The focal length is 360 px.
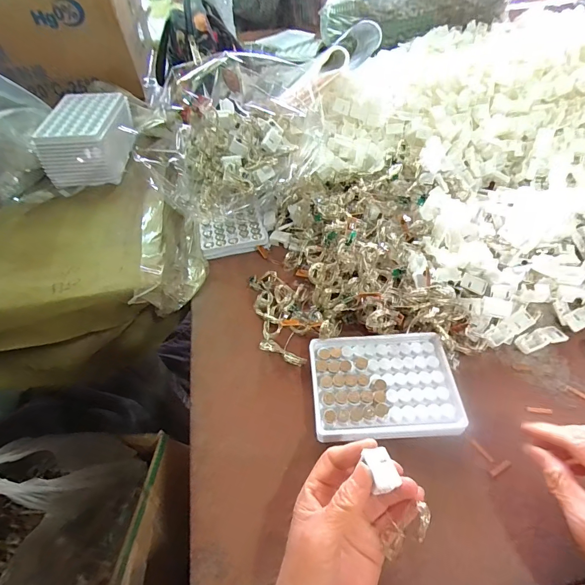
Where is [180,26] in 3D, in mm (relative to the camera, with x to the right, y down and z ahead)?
(-165, -390, 523)

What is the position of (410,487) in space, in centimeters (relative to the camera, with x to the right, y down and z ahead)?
(7.8, 12.9, 23.6)

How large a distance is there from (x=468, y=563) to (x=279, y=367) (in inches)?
8.66

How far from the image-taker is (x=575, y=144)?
52.7 centimetres

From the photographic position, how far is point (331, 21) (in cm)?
83.9

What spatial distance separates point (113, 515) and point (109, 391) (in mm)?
257

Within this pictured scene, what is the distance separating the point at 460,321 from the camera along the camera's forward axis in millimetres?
384

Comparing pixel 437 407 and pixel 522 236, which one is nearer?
pixel 437 407

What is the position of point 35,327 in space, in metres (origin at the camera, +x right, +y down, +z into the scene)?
(-0.282, 0.038, 0.391)

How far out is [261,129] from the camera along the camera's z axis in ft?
1.65

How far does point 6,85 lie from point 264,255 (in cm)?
46.6

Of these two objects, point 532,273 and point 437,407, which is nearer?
point 437,407

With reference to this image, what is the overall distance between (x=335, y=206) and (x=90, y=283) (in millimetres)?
306

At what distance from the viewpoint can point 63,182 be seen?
538 mm

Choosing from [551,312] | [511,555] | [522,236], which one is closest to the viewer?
[511,555]

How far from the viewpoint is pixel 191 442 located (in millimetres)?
332

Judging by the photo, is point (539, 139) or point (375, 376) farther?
point (539, 139)

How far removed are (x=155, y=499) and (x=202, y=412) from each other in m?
0.27

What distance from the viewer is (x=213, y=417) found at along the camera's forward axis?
0.35 meters

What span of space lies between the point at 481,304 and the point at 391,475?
0.773ft

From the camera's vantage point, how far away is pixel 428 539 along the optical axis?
27.9 cm

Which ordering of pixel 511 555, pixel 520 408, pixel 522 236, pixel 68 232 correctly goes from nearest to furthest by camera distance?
pixel 511 555 < pixel 520 408 < pixel 522 236 < pixel 68 232

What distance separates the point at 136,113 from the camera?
0.61 meters
